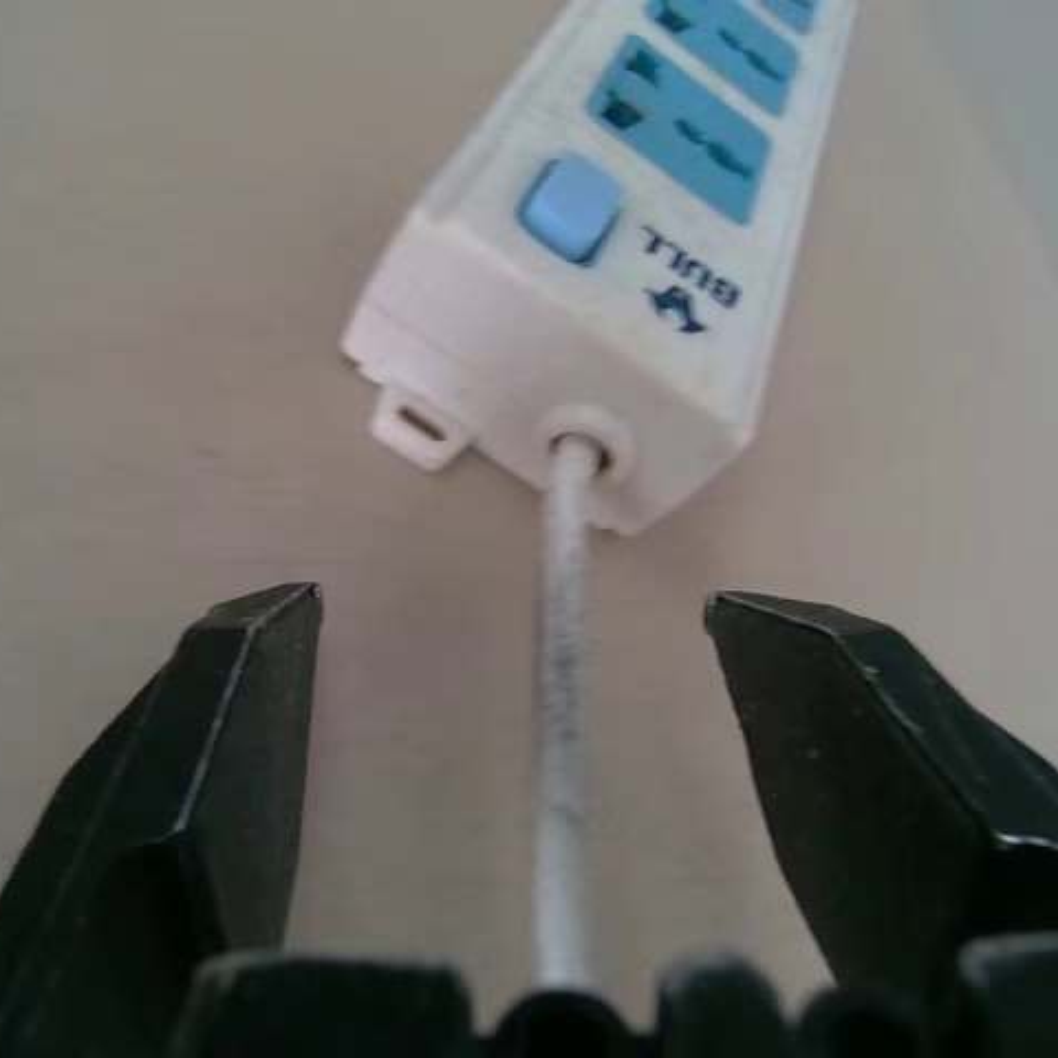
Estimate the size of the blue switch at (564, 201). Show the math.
True span ≈ 1.3 cm
Endpoints: (535, 182), (610, 232)
Span in the image = √((610 - 535)² + (232 - 182)²) = 90 px
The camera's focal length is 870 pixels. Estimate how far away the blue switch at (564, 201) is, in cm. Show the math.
Distance from the camera = focal length × true span / span in the image = 870 × 1.3 / 90 = 12.6 cm
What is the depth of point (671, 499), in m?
0.13
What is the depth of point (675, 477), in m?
0.13
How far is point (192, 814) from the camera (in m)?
0.06
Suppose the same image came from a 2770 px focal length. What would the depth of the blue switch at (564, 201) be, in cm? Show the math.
Distance from the camera = focal length × true span / span in the image = 2770 × 1.3 / 90 = 40.0 cm
